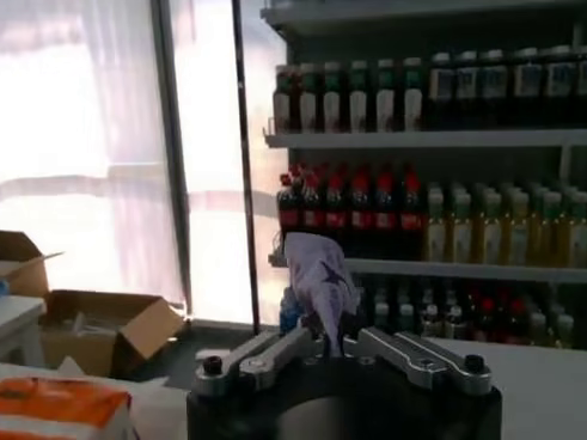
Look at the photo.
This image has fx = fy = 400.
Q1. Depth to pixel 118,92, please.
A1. 194 centimeters

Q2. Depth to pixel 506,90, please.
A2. 103 centimeters

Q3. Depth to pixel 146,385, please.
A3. 51 centimeters

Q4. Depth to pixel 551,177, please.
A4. 122 centimeters

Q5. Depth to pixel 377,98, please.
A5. 110 centimeters

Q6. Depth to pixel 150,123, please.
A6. 194 centimeters

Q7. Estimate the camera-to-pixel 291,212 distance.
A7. 119 centimeters

